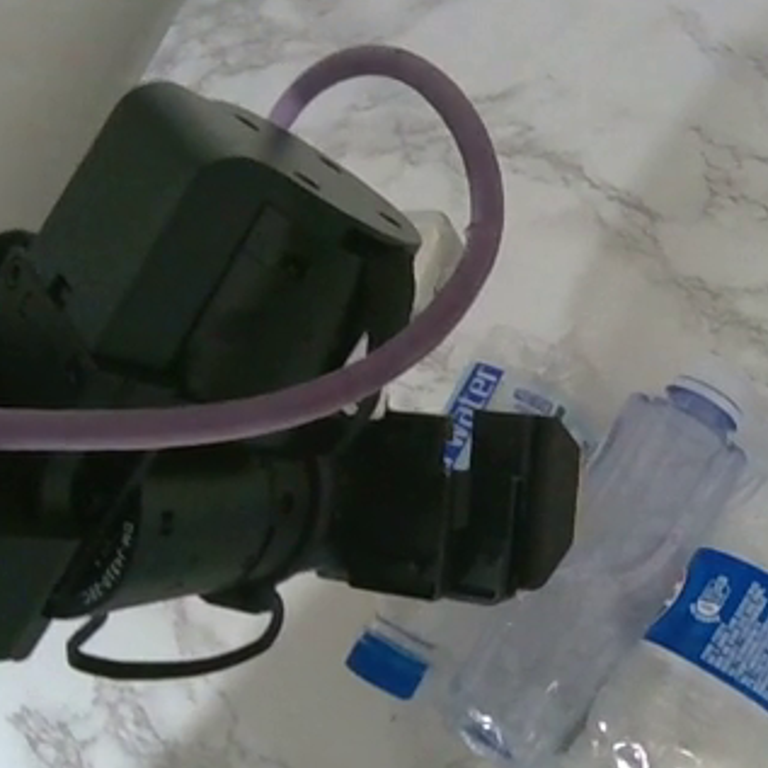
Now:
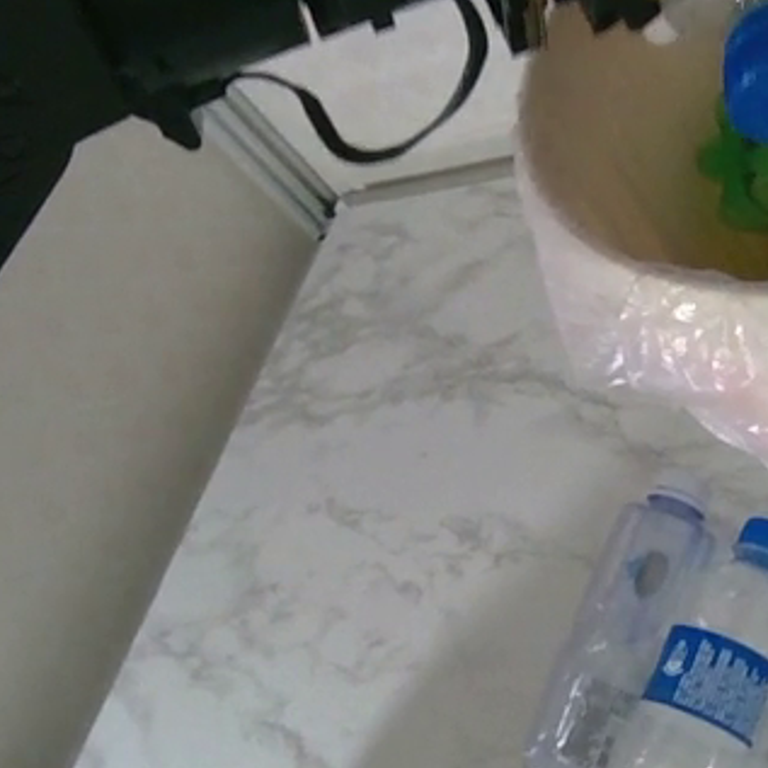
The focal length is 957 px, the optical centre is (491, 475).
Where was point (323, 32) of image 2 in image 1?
moved
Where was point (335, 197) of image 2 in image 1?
out of view
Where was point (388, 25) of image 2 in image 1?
moved
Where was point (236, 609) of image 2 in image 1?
hidden
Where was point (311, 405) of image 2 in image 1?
hidden
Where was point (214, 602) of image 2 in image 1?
hidden
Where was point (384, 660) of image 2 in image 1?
hidden
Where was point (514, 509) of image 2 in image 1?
[501, 336]
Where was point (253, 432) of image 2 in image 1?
hidden
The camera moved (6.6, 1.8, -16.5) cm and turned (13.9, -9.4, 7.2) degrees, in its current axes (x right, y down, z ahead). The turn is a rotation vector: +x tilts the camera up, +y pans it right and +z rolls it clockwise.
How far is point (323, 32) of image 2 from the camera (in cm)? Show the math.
Same point in image 1: it moved, so can't triangulate
Estimated depth ≈ 25.9 cm
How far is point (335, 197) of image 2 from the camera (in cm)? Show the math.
Same point in image 1: out of view, so can't triangulate
Estimated depth ≈ 100.6 cm
